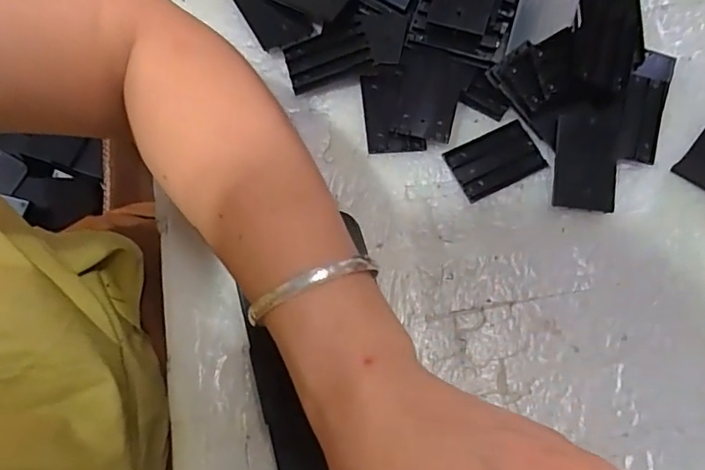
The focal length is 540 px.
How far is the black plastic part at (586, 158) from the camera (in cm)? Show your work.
Edge pixels: (589, 106), (582, 209)
True span ~ 6.1 cm
Apparent span = sqrt((589 - 582)**2 + (209 - 106)**2) = 103 px
Distance from the camera = focal length * true span / apparent span = 540 * 6.1 / 103 = 32.0 cm
